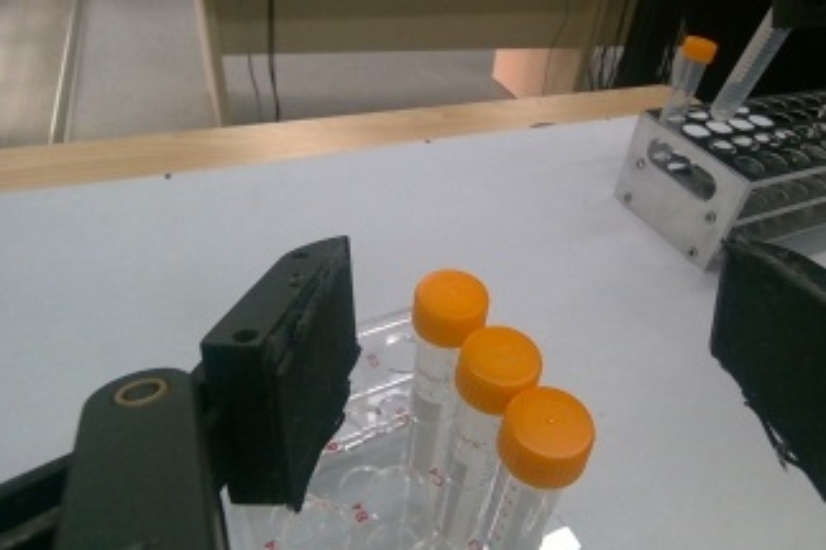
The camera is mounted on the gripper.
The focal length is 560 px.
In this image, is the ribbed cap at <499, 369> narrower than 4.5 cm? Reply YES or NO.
YES.
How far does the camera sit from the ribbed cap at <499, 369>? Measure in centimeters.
13.4 cm.
